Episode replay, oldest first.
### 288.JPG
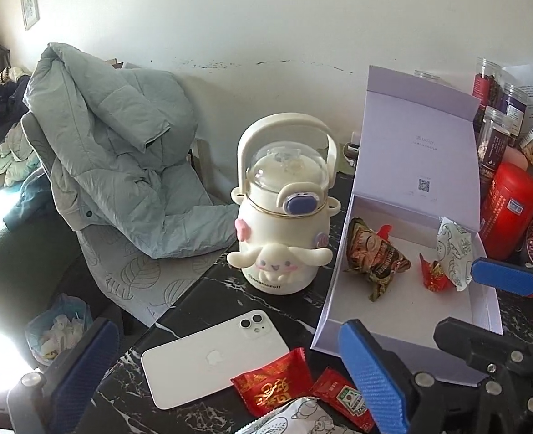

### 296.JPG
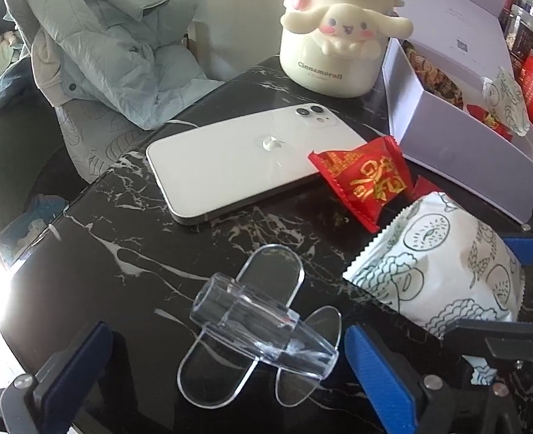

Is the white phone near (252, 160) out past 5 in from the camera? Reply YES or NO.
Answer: YES.
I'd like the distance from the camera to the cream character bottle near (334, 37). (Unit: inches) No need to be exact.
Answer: ~7 in.
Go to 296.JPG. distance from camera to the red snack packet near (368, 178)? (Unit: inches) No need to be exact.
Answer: ~6 in.
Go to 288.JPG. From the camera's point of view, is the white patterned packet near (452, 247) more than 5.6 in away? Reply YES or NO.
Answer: YES.
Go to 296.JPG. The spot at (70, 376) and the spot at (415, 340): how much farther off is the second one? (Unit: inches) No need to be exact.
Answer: ~2 in.
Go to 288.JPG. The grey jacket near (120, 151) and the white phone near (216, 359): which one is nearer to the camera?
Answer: The white phone.
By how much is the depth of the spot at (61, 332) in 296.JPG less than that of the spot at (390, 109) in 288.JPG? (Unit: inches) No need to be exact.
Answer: 14 in.
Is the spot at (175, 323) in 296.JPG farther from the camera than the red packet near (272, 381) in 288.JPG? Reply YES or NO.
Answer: NO.
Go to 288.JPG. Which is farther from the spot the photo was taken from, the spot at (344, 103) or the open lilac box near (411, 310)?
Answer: The spot at (344, 103).
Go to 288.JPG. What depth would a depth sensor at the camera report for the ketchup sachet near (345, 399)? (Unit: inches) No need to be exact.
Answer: ~9 in.
